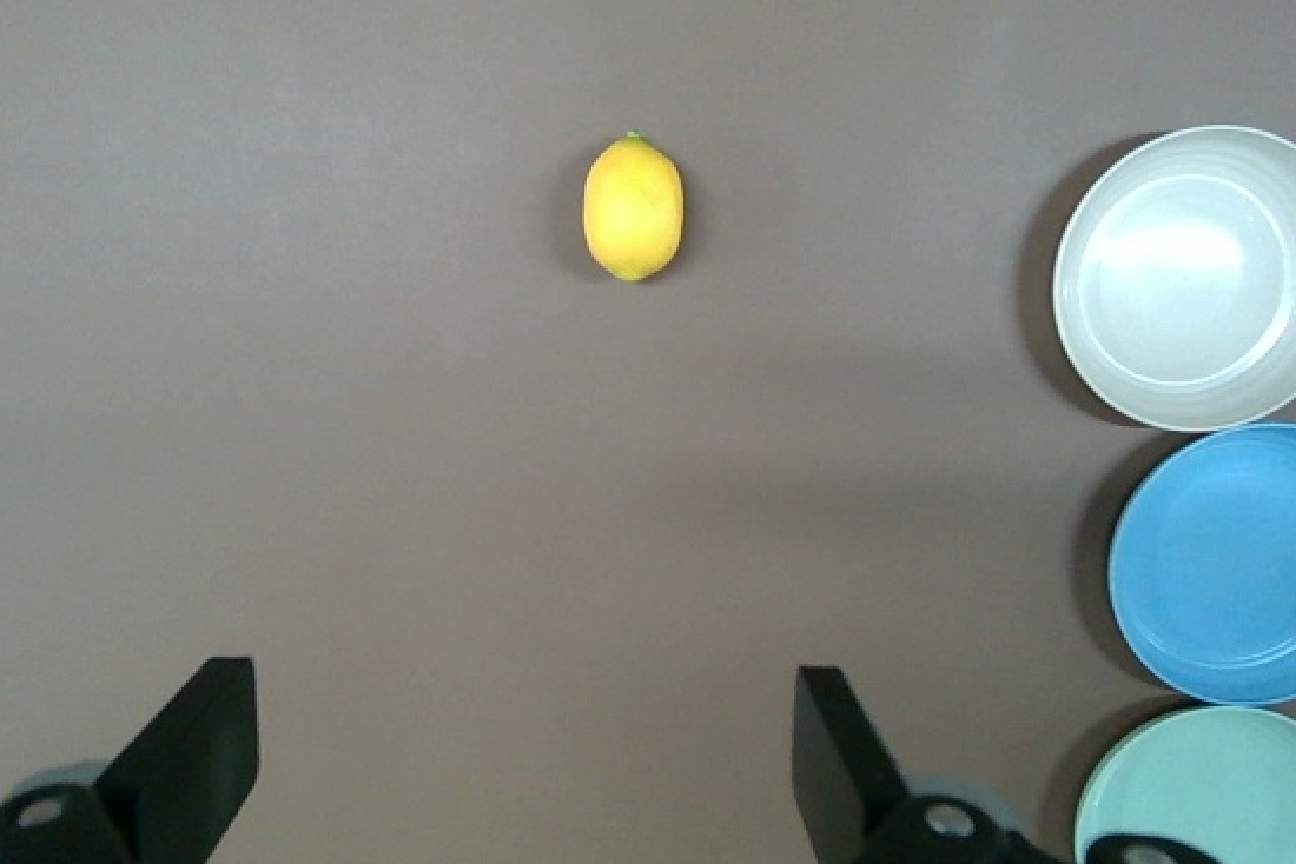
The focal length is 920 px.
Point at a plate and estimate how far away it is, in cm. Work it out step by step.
Position in the image: (1193, 267)
Opposite edges: (1192, 130), (1192, 429)
Apparent size = 429 - 130 = 299 px
Actual size ~ 19.5 cm
Distance = focal length * actual size / apparent size = 920 * 19.5 / 299 = 60.0 cm
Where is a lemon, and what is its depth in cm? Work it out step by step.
Position in the image: (632, 196)
Opposite edges: (633, 133), (633, 281)
Apparent size = 281 - 133 = 148 px
Actual size ~ 9.2 cm
Distance = focal length * actual size / apparent size = 920 * 9.2 / 148 = 57.2 cm
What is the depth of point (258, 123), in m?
0.599
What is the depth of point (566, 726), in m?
0.648
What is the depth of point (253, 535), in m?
0.633
